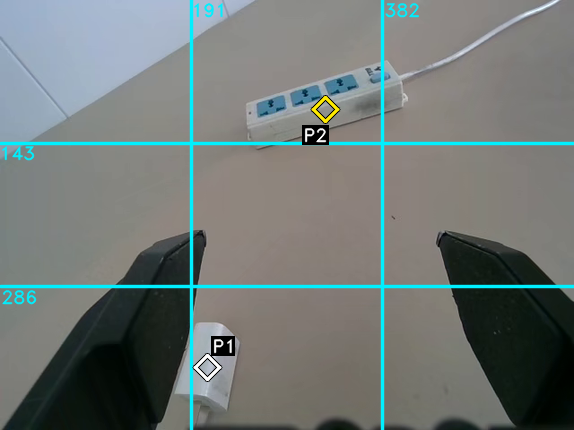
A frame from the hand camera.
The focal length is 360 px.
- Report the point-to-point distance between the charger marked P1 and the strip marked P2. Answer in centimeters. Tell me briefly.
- approx 28 cm
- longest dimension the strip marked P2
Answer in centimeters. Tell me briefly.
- I make the strip marked P2 about 17 cm.
